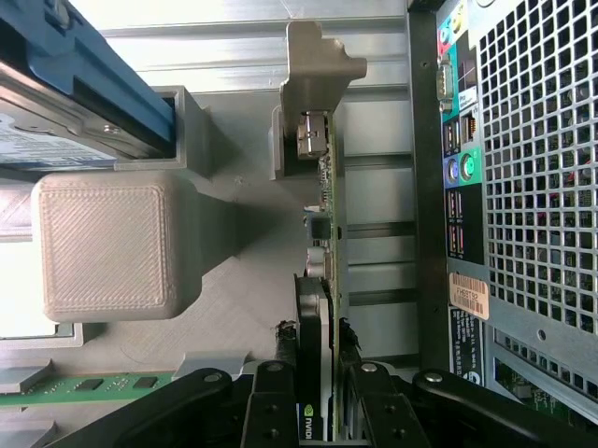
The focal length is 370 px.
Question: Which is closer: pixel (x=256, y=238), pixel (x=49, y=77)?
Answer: pixel (x=49, y=77)

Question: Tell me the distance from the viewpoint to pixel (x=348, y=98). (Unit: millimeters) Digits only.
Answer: 214

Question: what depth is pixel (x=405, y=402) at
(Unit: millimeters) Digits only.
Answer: 85

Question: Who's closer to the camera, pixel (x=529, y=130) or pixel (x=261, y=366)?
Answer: pixel (x=261, y=366)

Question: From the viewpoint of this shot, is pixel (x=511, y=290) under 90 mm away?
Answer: No.

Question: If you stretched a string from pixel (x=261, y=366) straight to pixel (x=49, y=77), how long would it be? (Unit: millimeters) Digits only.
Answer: 91

